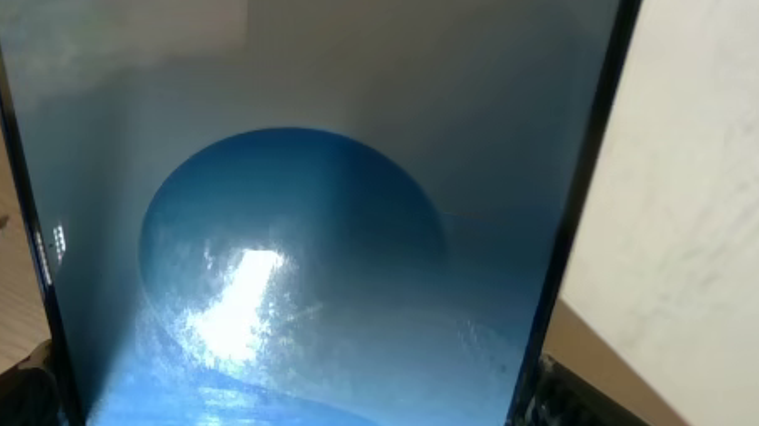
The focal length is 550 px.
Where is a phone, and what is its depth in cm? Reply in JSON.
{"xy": [305, 72], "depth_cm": 6.8}
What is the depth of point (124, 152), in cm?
7.3
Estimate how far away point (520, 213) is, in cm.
7.5
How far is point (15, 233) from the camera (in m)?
0.28
